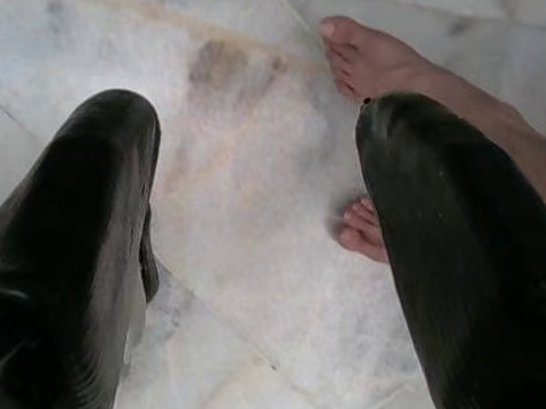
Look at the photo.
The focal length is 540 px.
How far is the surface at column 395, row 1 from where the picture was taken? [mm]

approx. 673 millimeters

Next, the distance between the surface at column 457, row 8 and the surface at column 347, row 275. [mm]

approx. 373 millimeters

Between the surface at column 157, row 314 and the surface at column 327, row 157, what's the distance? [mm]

approx. 283 millimeters

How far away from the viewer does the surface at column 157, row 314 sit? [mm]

approx. 660 millimeters

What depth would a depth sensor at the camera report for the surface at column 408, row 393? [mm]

approx. 719 millimeters

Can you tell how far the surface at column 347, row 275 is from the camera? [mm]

approx. 687 millimeters

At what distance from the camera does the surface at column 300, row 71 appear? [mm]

approx. 650 millimeters

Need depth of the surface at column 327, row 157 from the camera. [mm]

approx. 665 millimeters

